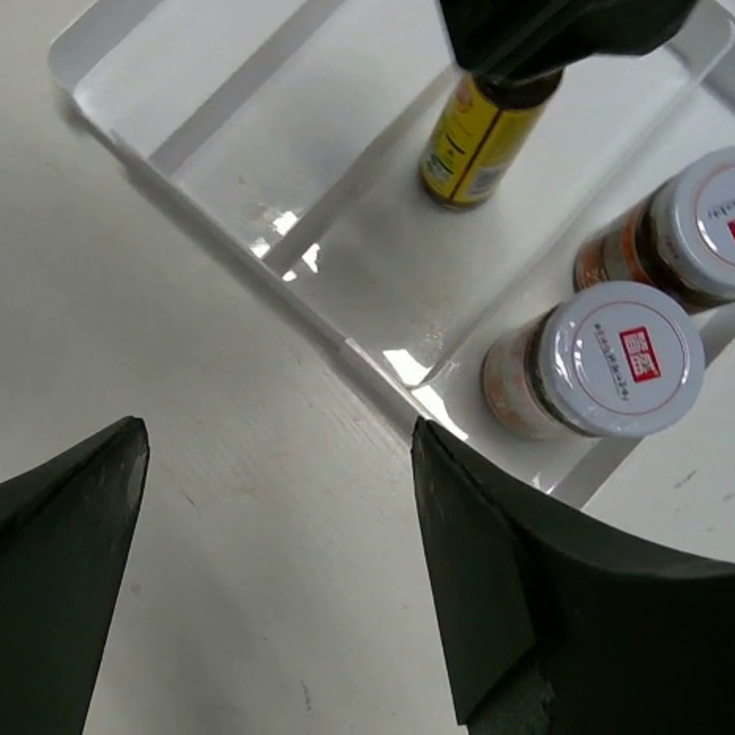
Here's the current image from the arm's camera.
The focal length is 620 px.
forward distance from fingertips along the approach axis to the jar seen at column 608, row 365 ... 6.9 cm.
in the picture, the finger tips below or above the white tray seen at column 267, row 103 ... Below.
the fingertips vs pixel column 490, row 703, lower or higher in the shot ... Higher.
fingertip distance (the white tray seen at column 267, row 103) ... 26.0 cm.
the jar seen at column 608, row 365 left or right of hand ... Right.
